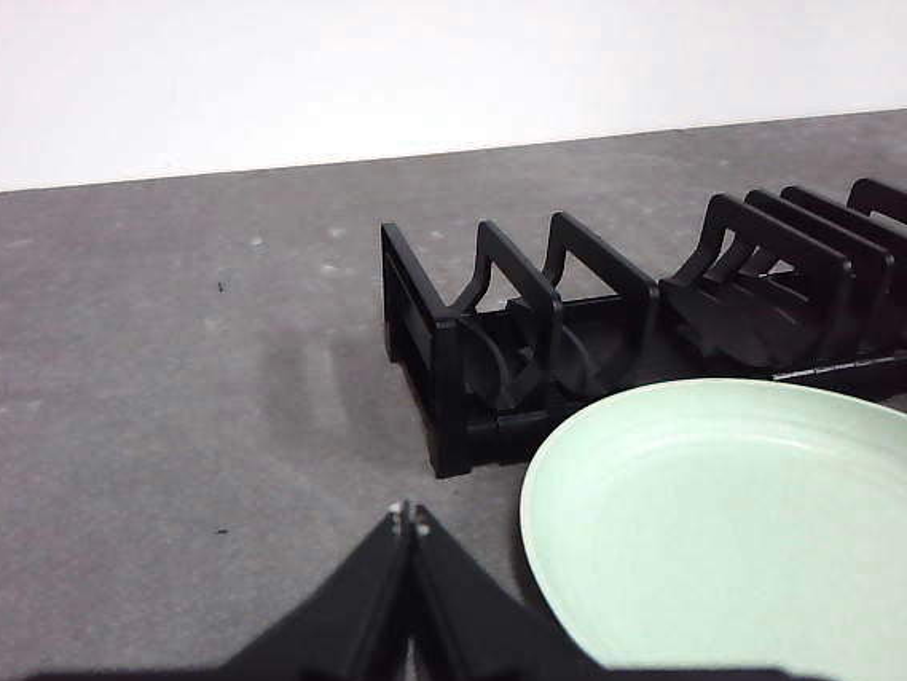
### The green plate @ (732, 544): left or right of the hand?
That's right.

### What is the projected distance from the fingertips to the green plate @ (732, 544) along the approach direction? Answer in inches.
5.1 inches in the pointing direction.

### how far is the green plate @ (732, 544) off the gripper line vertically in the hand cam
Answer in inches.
That's 3.4 inches down, gripper frame.

